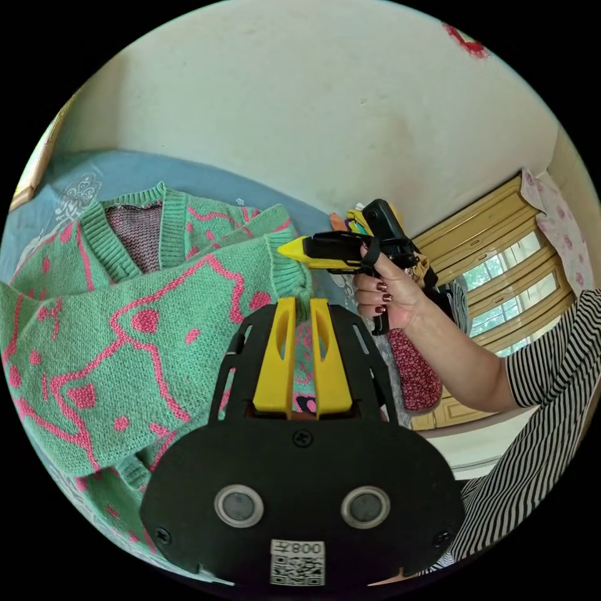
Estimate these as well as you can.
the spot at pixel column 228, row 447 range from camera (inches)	1.7
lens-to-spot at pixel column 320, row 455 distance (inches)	1.7
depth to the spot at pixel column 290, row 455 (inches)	1.7
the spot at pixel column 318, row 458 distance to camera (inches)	1.7
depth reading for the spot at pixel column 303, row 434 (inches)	2.0
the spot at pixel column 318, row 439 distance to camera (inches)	1.9
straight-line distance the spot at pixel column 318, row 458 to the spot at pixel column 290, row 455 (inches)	0.4
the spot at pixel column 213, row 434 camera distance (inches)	1.8
